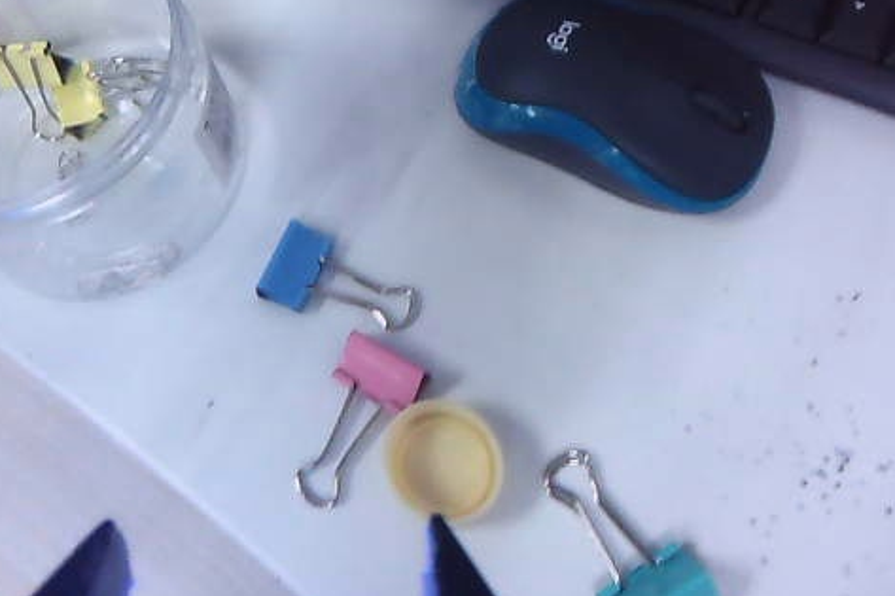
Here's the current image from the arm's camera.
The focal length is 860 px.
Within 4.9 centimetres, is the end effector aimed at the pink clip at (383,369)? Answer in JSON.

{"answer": false}

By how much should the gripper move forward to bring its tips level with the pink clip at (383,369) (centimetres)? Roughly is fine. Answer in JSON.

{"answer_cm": 13}

